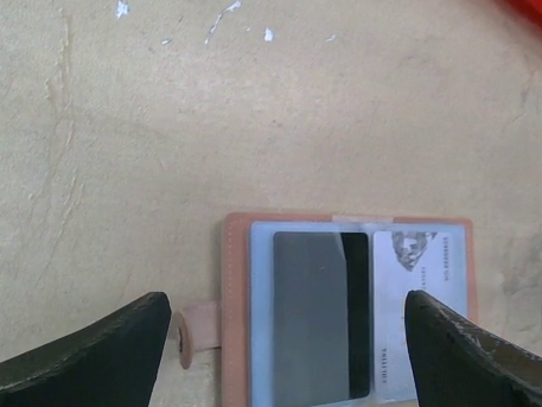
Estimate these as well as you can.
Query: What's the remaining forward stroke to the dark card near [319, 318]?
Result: about 0.038 meters
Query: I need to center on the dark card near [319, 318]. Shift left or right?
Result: right
